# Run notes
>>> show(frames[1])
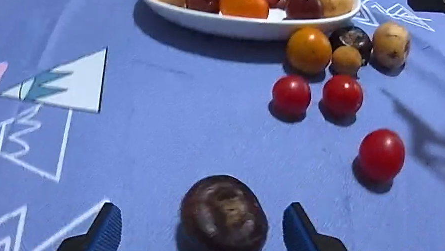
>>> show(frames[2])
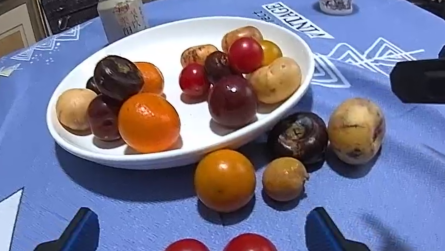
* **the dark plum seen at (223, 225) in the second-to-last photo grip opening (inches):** 1.6
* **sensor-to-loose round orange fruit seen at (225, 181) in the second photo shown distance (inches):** 6.9
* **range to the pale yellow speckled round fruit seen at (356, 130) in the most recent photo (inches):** 7.0
